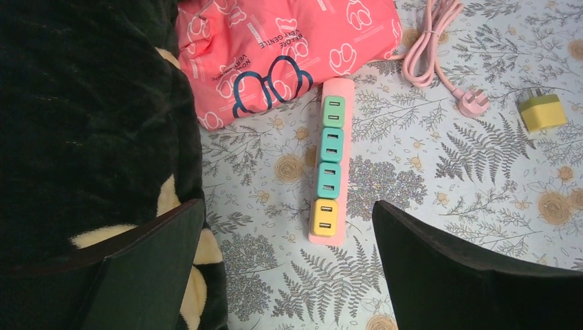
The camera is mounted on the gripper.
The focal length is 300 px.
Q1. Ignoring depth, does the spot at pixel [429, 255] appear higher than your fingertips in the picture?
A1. no

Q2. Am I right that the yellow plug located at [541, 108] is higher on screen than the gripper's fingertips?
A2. yes

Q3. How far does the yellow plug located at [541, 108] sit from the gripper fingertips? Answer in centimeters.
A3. 44.6 cm

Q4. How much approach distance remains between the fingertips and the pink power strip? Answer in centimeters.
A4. 27.1 cm

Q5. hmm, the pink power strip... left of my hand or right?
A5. right

